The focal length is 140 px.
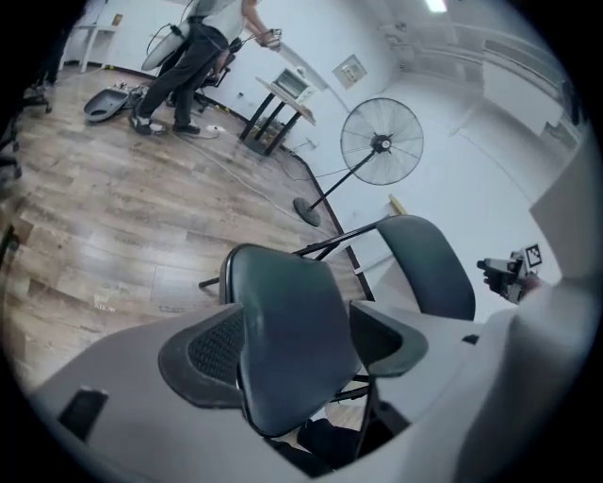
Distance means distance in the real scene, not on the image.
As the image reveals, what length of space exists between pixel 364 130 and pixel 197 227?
57.11 inches

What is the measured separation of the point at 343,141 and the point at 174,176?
132.1 centimetres

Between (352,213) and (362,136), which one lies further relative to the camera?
(352,213)

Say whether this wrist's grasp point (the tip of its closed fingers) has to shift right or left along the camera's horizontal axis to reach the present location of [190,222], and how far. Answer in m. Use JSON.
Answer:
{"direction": "left", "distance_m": 0.585}

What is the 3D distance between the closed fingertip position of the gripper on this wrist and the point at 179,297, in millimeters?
626

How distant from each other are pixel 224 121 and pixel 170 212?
193.6 cm

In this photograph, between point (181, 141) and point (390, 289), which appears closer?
point (181, 141)

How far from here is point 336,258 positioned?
5.176 feet

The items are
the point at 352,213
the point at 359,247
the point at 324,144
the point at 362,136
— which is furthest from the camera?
the point at 324,144

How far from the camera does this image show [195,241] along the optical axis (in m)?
0.620

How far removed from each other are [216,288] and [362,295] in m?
1.508

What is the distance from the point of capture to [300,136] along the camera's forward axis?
2.565m

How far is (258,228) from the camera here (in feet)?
3.215

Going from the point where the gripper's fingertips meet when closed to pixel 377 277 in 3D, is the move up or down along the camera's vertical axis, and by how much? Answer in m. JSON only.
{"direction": "down", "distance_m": 0.409}

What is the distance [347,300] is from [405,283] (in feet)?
2.245

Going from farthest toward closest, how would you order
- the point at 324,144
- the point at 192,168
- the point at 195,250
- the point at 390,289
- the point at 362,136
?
1. the point at 324,144
2. the point at 390,289
3. the point at 362,136
4. the point at 192,168
5. the point at 195,250

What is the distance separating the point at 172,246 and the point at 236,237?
1.168 ft

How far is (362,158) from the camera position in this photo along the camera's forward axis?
1.169m

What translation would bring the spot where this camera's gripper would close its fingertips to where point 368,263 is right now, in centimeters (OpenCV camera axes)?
(83.5, 25.7, 151.6)

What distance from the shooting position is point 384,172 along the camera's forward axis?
1184 mm

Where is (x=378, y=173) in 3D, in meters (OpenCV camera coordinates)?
(0.758, -0.629, 1.207)

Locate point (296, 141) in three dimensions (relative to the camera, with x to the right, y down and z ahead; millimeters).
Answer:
(-70, -2006, 2644)

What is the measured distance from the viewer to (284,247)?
1066mm

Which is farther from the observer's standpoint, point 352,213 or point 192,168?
point 352,213

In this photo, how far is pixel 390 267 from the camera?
4.704 ft

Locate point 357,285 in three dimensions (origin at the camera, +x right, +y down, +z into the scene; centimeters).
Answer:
(68.2, 55.7, 156.9)

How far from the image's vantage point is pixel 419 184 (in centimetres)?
137.3
